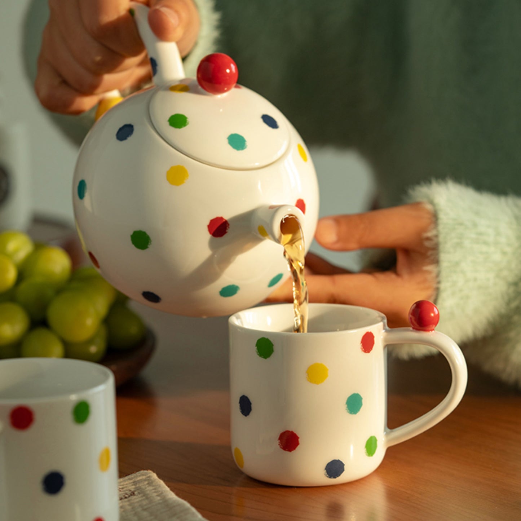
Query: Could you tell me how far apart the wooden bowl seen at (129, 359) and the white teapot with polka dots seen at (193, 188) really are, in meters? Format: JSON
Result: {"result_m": 0.190}
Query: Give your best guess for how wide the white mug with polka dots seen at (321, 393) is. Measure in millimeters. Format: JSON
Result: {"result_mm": 116}
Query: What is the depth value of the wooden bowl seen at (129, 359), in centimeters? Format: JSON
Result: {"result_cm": 64.0}
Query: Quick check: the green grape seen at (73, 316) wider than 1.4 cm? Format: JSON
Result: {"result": true}
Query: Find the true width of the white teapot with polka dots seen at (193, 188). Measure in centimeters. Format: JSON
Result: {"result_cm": 15.3}
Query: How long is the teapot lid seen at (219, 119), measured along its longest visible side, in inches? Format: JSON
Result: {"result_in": 2.7}
